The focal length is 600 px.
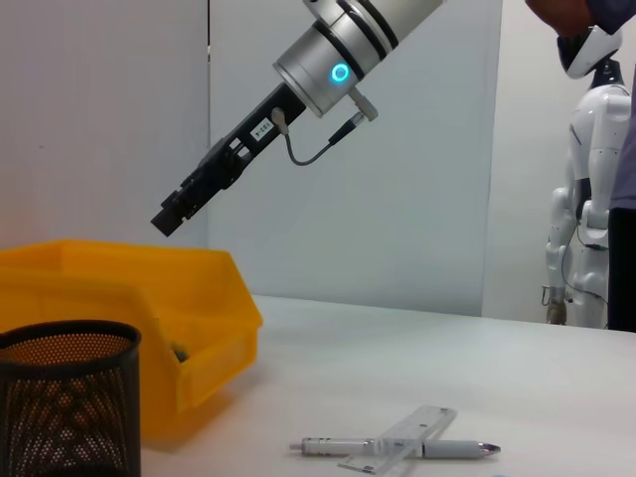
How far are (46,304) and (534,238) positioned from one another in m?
2.333

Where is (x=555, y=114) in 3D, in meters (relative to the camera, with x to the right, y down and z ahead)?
(0.962, -0.494, 2.423)

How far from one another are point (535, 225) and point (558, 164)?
258 mm

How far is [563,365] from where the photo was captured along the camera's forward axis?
618mm

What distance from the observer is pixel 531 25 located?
240.7cm

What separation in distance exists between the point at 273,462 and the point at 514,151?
2292 mm

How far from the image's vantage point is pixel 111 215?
686mm

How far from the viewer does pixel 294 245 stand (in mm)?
870

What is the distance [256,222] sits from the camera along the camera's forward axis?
0.879 m

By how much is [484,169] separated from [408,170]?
97 mm

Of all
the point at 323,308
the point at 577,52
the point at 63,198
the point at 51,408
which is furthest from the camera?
the point at 577,52

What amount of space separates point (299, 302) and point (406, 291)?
0.492 feet

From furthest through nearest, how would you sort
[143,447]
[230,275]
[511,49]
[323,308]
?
[511,49] > [323,308] > [230,275] > [143,447]

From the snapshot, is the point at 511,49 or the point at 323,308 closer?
the point at 323,308

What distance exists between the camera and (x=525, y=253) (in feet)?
8.263

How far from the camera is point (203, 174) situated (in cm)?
52.0

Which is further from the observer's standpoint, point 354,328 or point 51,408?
point 354,328

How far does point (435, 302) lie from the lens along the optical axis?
0.832 metres

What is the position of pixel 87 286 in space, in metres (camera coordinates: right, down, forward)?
(-0.159, 0.034, 0.431)

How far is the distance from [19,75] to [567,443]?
0.550 meters

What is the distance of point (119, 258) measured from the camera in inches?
22.28

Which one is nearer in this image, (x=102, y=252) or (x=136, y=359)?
(x=136, y=359)

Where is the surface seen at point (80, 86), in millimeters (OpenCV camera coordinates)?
(-238, -157, 628)
